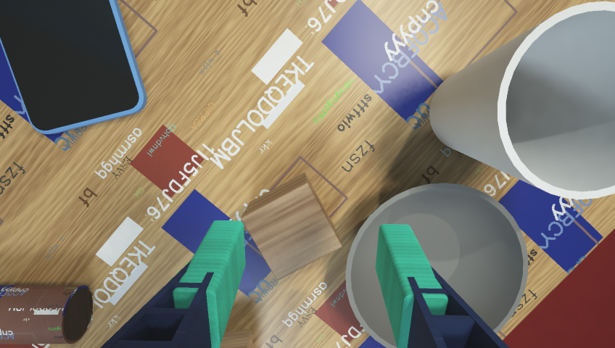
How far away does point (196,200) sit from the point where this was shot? roughly 0.227 m
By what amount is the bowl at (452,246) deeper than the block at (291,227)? roughly 0.043 m
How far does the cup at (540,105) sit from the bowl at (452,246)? roughly 0.098 m
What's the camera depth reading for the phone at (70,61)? roughly 0.205 m
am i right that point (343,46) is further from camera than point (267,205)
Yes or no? yes
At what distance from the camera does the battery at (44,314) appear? roughly 0.202 m
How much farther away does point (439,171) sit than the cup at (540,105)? roughly 0.034 m
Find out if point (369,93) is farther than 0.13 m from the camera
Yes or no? yes
